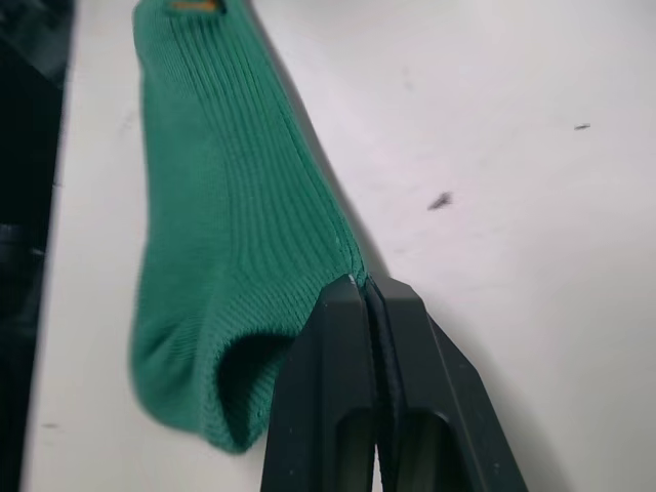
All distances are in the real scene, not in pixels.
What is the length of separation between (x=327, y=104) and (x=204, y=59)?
5.8cm

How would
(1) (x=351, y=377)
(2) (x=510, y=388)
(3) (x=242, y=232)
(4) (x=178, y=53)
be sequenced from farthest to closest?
(4) (x=178, y=53)
(3) (x=242, y=232)
(2) (x=510, y=388)
(1) (x=351, y=377)

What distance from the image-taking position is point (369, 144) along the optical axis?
140 mm

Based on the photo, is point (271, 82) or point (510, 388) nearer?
point (510, 388)

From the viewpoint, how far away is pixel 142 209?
17.8cm

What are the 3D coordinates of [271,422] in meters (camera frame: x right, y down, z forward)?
(-0.009, 0.027, 0.060)

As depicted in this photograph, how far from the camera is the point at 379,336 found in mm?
72

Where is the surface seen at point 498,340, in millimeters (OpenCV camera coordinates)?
(45, 25, 104)

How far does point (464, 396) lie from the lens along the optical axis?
0.062 m

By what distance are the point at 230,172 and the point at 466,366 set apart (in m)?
0.106

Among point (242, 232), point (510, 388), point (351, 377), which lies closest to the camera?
point (351, 377)

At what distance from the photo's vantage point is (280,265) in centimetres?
11.7

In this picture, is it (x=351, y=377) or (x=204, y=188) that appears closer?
(x=351, y=377)

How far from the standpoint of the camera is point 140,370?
0.419ft

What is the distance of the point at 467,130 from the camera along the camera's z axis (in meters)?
0.129

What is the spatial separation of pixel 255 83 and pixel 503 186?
0.322 ft

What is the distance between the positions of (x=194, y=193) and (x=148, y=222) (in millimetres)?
26

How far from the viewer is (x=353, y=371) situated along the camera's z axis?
0.205 ft

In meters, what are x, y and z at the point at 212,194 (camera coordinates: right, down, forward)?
(-0.041, -0.018, 0.143)

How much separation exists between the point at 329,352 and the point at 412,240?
0.064m

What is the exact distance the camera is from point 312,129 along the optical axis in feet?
0.500

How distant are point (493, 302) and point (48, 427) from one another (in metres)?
0.173

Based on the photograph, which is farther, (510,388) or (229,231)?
(229,231)
